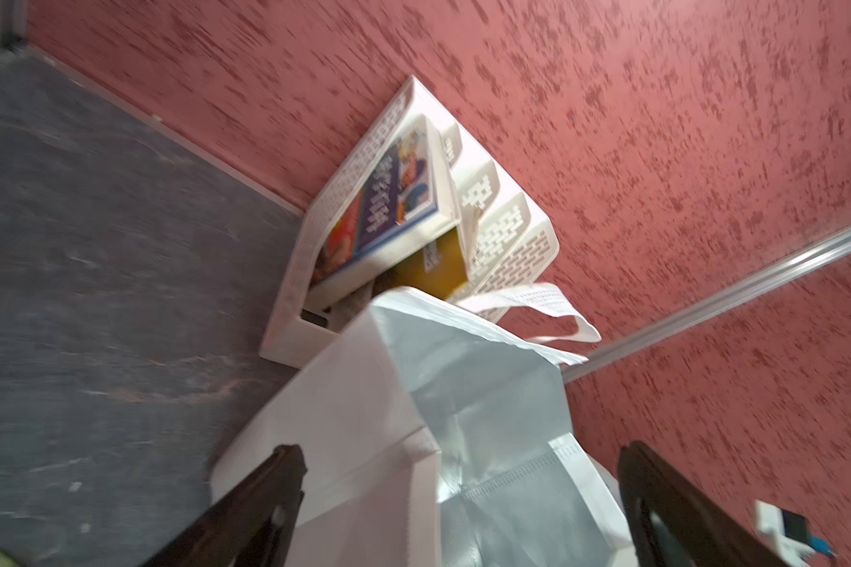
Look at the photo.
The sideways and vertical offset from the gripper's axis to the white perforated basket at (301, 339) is 17.6 centimeters left and 13.6 centimeters down.
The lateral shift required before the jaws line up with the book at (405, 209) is 6.2 centimeters left.
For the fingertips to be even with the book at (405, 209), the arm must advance 28.9 centimeters.
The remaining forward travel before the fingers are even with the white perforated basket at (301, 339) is 22.9 centimeters.
